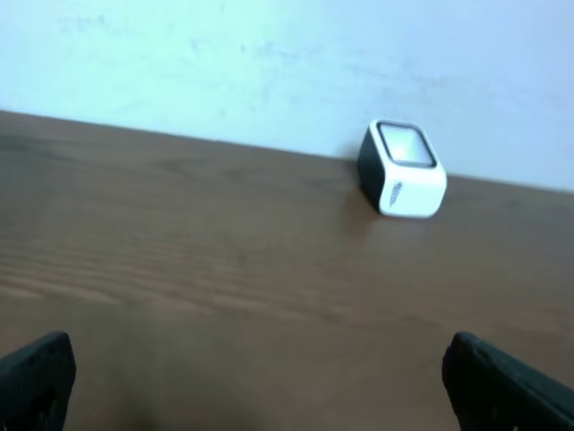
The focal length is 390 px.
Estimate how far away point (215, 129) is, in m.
0.58
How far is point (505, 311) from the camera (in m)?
0.38
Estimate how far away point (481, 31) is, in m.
0.54
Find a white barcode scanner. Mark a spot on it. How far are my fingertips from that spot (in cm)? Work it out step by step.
Where the fingertips would meet: pixel (253, 353), depth ~ 9.5 cm
White barcode scanner: pixel (402, 174), depth ~ 47.0 cm
Forward = object depth - fingertip depth = 47.0 - 9.5 = 37.5 cm
Right of the fingertips ~ 17.6 cm
Down from the fingertips ~ -8.5 cm
Total distance = sqrt(forward**2 + right**2 + down**2) = sqrt(37.5**2 + 17.6**2 + (-8.5)**2) = 42.3 cm
